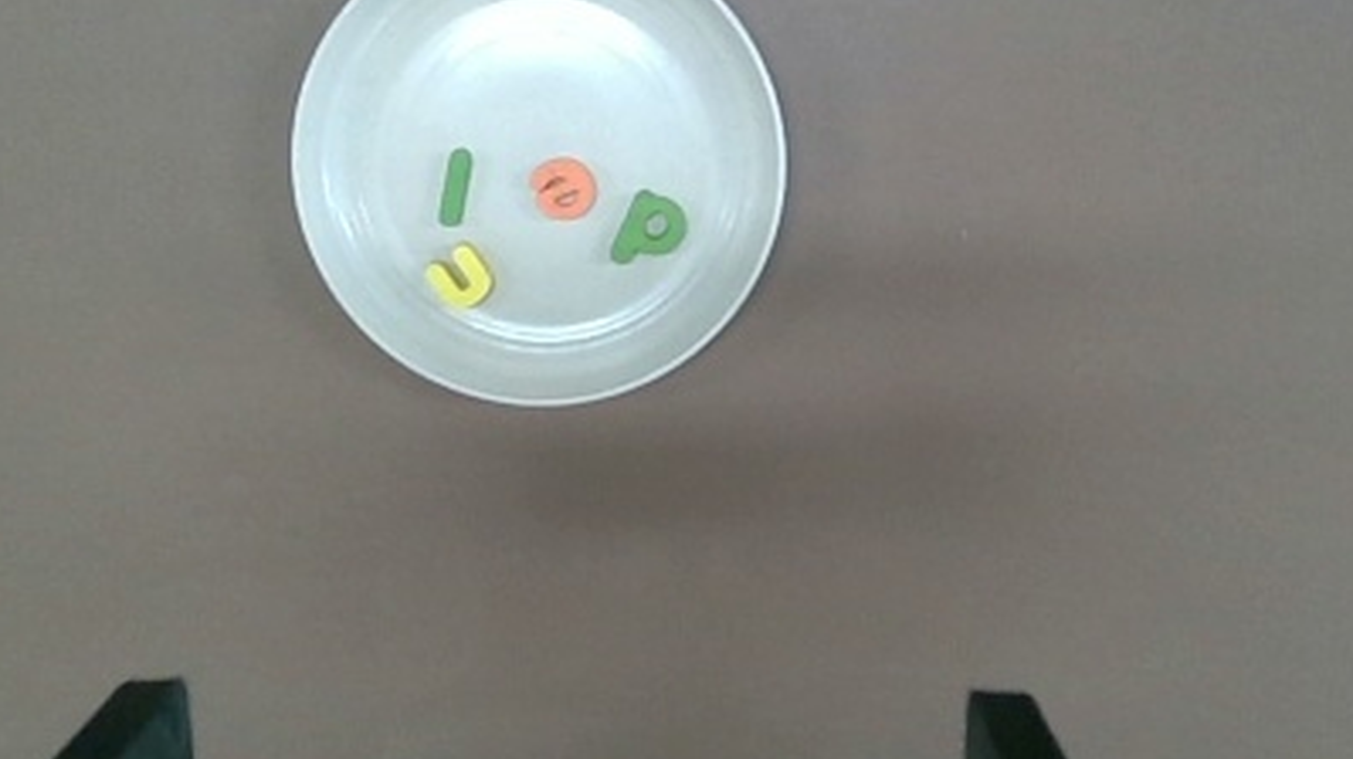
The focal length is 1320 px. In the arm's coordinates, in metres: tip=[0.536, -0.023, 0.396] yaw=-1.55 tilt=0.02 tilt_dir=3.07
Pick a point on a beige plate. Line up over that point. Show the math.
Beige plate: at (703, 66)
Going straight down, the gripper lands at: (643, 251)
Offset right in the picture ≈ 0.026 m
Offset up in the picture ≈ 0.076 m
Picture right, in the arm's axes = (cos(yaw), sin(yaw)) = (cos(-1.55), sin(-1.55)) = (0.021, -1.000)
Picture up, in the arm's axes = (-sin(yaw), cos(yaw)) = (1.000, 0.021)
Move = offset right × picture right + offset up × picture up = 0.026 × (0.021, -1.000) + 0.076 × (1.000, 0.021) = (0.077, -0.024) m
Target = tip + move = (0.536, -0.023) + (0.077, -0.024) = (0.613, -0.047) m
Length of the move = √(0.077² + (-0.024)²) = 0.081 m
Lined up already (within 0.02 m)? 0.081 ≥ 0.02, so no
